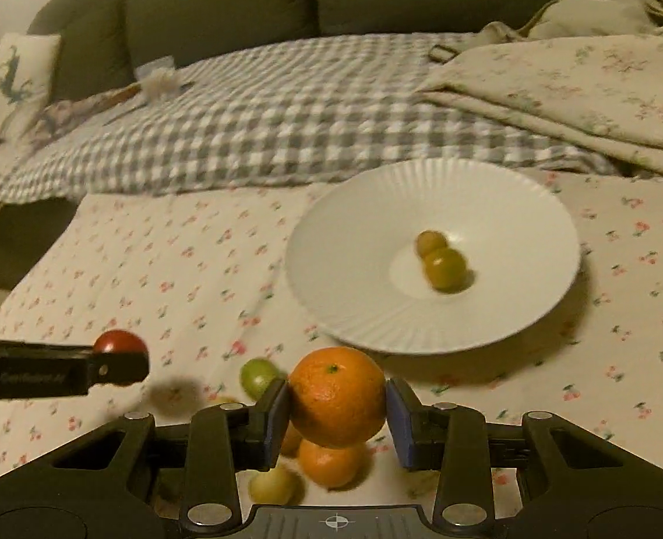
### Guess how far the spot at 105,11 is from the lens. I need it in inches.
The camera is 39.6 inches from the spot at 105,11.

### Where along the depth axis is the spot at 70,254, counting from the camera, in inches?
Maybe 19.6 inches.

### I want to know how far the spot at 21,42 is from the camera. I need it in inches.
40.6 inches.

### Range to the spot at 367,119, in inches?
Maybe 17.9 inches.

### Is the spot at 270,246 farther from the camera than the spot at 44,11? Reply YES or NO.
NO

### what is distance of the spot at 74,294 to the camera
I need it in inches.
16.8 inches or so.

